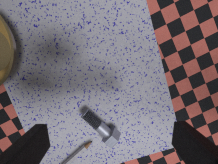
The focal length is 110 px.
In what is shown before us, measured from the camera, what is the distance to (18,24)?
160mm

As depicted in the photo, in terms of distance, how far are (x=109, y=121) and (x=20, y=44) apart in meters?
0.172

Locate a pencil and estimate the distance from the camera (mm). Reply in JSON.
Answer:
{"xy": [77, 153], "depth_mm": 178}

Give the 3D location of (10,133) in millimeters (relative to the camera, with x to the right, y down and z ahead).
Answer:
(-157, 82, 182)

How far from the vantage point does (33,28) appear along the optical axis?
0.161 meters

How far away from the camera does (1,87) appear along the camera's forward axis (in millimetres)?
172

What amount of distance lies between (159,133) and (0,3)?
0.982 ft

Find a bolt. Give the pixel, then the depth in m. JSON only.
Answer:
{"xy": [102, 129], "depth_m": 0.161}

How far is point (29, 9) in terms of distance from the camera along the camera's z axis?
0.158 m

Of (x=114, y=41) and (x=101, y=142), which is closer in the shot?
(x=114, y=41)

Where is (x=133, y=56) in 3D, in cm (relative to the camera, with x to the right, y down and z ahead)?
(3.6, -3.7, 16.7)

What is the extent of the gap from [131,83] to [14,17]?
190 millimetres

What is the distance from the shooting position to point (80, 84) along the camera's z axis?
172 millimetres

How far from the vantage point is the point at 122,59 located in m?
0.168

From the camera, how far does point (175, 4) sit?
0.159m

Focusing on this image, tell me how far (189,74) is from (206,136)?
0.108 meters

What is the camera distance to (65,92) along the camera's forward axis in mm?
174

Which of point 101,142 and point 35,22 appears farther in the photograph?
point 101,142
